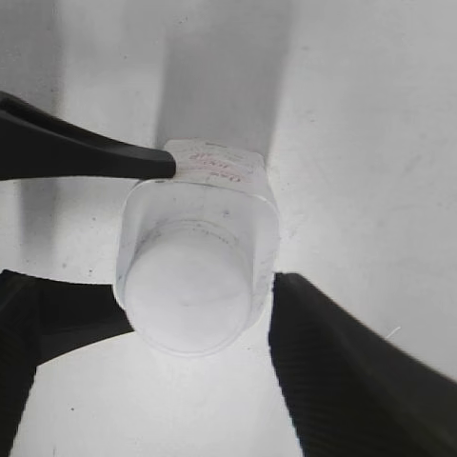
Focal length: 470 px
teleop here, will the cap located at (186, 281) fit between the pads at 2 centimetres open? No.
